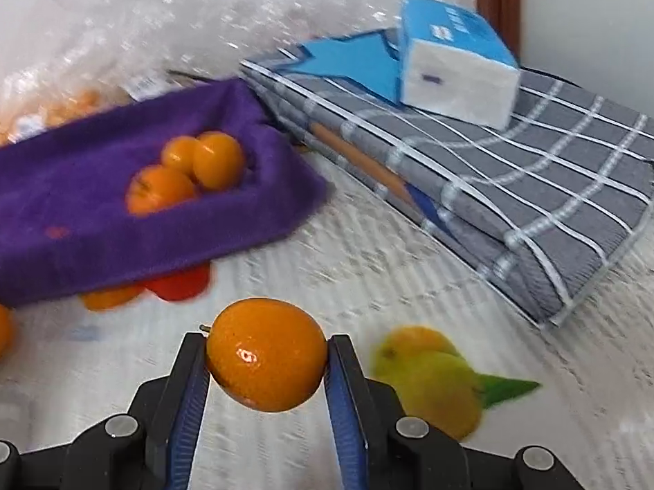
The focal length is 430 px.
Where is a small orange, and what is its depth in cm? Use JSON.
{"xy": [267, 349], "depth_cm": 10.1}
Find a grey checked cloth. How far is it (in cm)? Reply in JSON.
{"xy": [540, 203], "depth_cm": 19.9}
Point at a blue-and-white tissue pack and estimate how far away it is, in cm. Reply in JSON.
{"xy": [459, 72], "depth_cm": 26.8}
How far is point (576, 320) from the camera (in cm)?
16.3
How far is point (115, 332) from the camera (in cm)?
21.4
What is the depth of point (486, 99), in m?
0.275
